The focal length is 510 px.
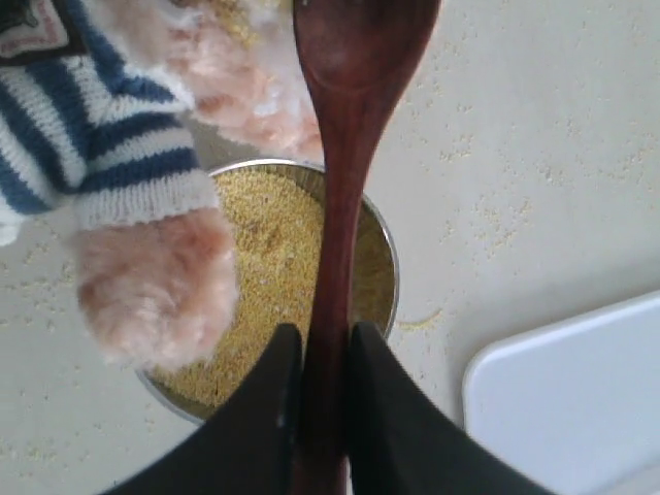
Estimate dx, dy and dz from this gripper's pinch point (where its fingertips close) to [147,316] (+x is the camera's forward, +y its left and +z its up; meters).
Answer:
(0.026, 0.051, 0.007)

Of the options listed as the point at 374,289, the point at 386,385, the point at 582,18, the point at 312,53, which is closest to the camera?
the point at 386,385

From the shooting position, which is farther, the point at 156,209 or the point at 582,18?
the point at 582,18

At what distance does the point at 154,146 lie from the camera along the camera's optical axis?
15.6 centimetres

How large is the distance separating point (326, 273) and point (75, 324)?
0.222 meters

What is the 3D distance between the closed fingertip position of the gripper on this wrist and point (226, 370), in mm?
155

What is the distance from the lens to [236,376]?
0.263 m

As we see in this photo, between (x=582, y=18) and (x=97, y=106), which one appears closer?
(x=97, y=106)

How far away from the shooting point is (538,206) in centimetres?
38.4

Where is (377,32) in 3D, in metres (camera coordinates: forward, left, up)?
(0.116, -0.011, 0.045)

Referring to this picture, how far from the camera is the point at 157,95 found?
0.512 feet

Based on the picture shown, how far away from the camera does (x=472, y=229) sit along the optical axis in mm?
364

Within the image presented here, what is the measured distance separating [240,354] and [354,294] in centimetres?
7.3

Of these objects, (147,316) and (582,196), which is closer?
(147,316)

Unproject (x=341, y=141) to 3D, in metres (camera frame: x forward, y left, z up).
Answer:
(0.112, -0.003, 0.019)

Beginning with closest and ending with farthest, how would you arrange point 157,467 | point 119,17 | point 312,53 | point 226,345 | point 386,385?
point 157,467
point 386,385
point 312,53
point 119,17
point 226,345

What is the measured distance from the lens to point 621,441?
1.470 ft

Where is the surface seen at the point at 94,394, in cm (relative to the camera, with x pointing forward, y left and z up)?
(28.3, 12.9, -9.2)

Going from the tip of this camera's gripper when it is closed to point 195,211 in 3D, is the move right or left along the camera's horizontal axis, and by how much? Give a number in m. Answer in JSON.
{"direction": "left", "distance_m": 0.040}

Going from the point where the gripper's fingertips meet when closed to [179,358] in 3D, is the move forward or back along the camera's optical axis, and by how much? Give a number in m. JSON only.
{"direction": "forward", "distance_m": 0.034}

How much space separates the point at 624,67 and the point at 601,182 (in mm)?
90

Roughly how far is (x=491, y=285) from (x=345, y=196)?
0.296m

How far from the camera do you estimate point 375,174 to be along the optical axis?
1.086ft

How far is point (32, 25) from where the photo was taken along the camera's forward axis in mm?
137

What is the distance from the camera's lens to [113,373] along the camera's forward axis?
0.286 m

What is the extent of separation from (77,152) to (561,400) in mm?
407

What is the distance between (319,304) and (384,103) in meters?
0.047
